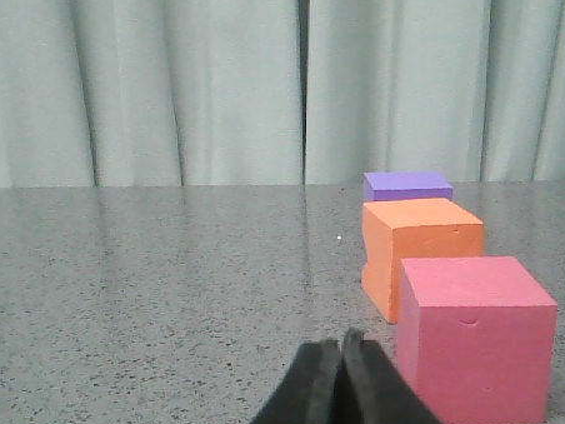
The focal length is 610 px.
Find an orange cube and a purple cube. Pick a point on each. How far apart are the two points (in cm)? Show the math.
Orange cube: pixel (414, 227), depth ≈ 36.0 cm
Purple cube: pixel (383, 185), depth ≈ 47.0 cm
Gap in the image plane ≈ 3.6 cm
Depth gap = 47.0 - 36.0 = 11.0 cm
Straight-line distance = √(gap in the image plane² + depth gap²) = √(3.6² + 11.0²) = 11.6 cm
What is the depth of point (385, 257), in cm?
37.3
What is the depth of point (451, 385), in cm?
27.1
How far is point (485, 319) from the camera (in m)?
0.26
